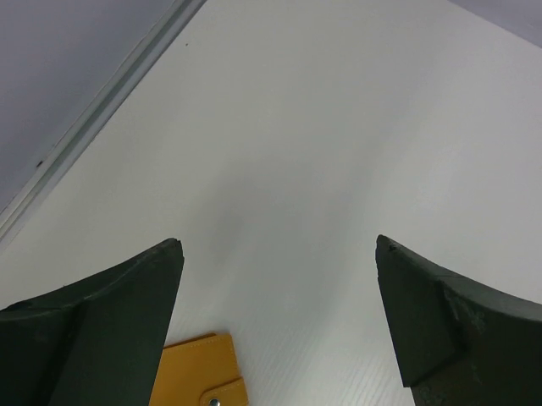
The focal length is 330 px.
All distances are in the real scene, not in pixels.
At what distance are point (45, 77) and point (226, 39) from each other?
194 mm

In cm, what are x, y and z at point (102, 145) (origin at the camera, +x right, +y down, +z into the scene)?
(-18.1, -6.1, 34.3)

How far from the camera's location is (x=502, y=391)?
6.6 centimetres

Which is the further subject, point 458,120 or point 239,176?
point 458,120

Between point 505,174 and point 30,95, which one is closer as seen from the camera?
point 30,95

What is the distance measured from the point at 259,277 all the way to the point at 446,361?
0.803 ft

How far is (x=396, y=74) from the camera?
39.3 cm

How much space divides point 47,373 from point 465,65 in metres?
0.486

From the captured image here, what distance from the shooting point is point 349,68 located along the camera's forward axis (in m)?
0.391

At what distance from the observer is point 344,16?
0.411 metres

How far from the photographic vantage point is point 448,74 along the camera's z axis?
39.9 cm

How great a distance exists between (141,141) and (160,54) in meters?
0.111

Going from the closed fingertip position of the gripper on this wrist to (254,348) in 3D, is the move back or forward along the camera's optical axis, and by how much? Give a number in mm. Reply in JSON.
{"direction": "forward", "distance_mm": 154}

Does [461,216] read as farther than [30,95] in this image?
Yes

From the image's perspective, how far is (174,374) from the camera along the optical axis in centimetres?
28.0

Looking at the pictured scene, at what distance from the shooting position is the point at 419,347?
101 millimetres

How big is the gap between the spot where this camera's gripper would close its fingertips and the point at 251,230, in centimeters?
18.4

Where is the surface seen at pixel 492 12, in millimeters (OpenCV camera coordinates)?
(278, -246, 420)

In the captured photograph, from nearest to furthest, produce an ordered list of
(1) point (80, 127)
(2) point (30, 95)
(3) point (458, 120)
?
(2) point (30, 95)
(1) point (80, 127)
(3) point (458, 120)

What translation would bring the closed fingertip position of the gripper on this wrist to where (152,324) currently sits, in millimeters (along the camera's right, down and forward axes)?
(-44, 23, -35)

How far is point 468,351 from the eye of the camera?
2.95 inches

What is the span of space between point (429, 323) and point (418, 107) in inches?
13.66

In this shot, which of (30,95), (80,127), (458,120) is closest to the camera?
(30,95)

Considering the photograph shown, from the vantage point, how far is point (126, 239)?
32.0 cm

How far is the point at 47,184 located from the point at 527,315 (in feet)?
1.273

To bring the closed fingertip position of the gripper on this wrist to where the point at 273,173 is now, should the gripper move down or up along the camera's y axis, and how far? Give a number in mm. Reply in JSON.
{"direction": "up", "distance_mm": 50}

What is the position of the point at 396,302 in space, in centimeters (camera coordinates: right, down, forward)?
(4.4, 3.6, 12.1)
